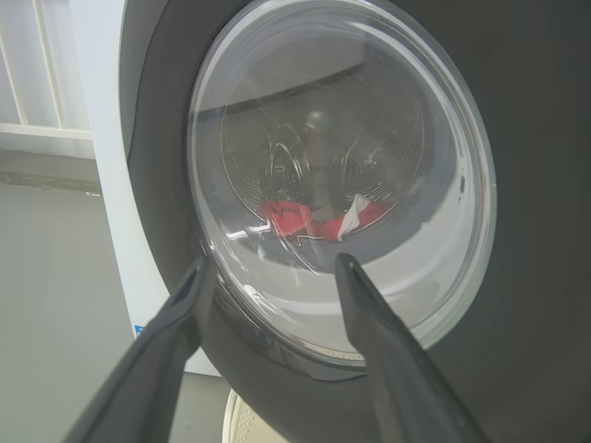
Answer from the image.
Along the optical axis, what's the offset from the spot at pixel <357, 211> to the spot at pixel <85, 199> in cm? A rough figure will do. Say it as you would aloud.
Seventy-six centimetres.
i need the depth for the spot at pixel <31, 101>
Use cm. A rough figure will do. Say it as you would aloud.
One hundred eleven centimetres.
Camera-to-spot at pixel <63, 143> range in cm? A rough figure will do. Say it as you would aloud.
One hundred twenty-two centimetres.
Is distance camera to the spot at pixel <25, 41> smaller than 56 centimetres?
No.
